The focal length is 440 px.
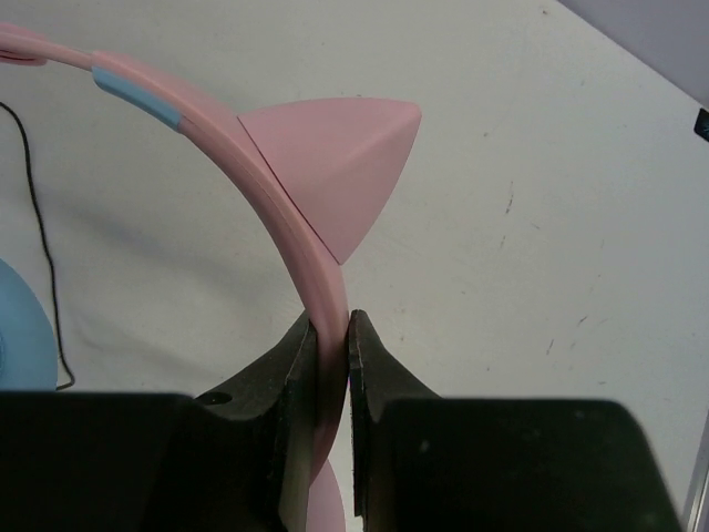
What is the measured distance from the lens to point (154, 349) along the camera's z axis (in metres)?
0.314

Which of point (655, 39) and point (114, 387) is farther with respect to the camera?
point (655, 39)

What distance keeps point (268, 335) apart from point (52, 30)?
281mm

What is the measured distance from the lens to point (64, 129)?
1.040ft

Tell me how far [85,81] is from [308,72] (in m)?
0.171

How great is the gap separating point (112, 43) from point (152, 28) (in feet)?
0.108

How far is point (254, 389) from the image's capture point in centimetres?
8.2

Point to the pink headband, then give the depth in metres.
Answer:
(300, 249), 0.111 metres

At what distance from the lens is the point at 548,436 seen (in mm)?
33

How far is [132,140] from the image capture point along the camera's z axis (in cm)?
32.7

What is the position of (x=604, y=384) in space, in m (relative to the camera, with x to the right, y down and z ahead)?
(0.231, 0.103, 0.398)

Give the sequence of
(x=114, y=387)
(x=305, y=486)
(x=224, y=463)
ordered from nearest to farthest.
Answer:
1. (x=224, y=463)
2. (x=305, y=486)
3. (x=114, y=387)

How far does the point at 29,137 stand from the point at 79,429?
0.368 m

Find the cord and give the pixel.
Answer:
(40, 222)

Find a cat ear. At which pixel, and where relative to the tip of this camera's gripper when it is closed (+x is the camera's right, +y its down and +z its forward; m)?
(334, 155), offset (0.001, -0.046, -0.039)

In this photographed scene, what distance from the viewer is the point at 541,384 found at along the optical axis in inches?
15.08

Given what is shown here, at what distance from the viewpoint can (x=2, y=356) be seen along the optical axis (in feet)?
0.500

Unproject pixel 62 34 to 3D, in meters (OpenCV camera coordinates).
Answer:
(-0.221, -0.180, 0.324)

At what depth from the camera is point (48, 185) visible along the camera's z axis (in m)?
0.310

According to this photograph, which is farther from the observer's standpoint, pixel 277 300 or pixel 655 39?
pixel 655 39
